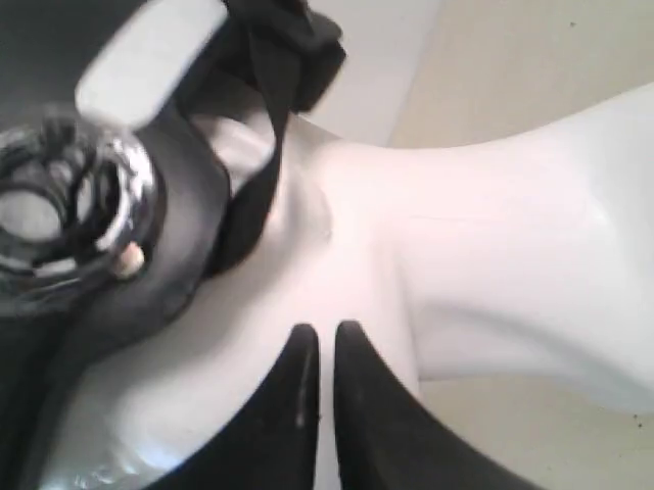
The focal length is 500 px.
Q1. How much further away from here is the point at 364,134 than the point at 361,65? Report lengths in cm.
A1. The point at 364,134 is 13.2 centimeters farther back.

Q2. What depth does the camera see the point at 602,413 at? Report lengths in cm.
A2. Roughly 33.7 centimeters.

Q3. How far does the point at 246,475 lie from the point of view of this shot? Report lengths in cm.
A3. 6.3 centimeters or so.

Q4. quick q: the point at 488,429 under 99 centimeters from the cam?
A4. Yes

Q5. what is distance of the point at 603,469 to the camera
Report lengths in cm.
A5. Roughly 33.3 centimeters from the viewpoint.

